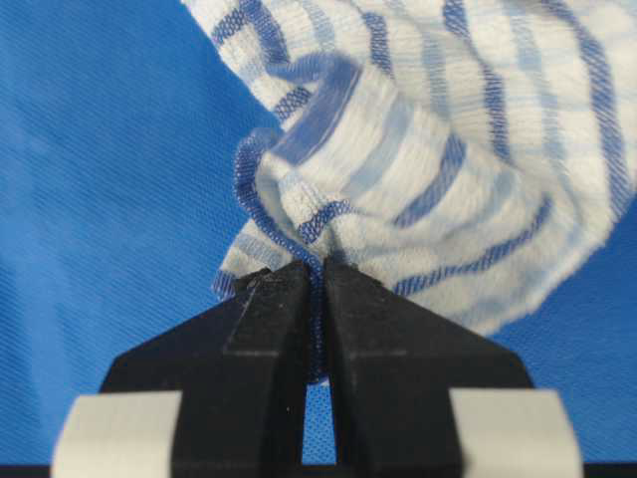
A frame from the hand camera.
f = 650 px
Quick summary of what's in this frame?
A black gripper with pale pads at its base is pinching a white cloth with blue stripes over a plain blue surface.
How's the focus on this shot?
A bit soft and blurry
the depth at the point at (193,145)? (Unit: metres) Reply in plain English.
Depth: 0.188m.
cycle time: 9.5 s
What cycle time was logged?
9.5 s
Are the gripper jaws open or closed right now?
They're closed, pinched together at the tips.
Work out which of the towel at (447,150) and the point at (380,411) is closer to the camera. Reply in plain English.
It's the point at (380,411).
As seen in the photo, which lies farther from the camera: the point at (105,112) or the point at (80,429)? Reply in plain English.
The point at (105,112) is deeper.
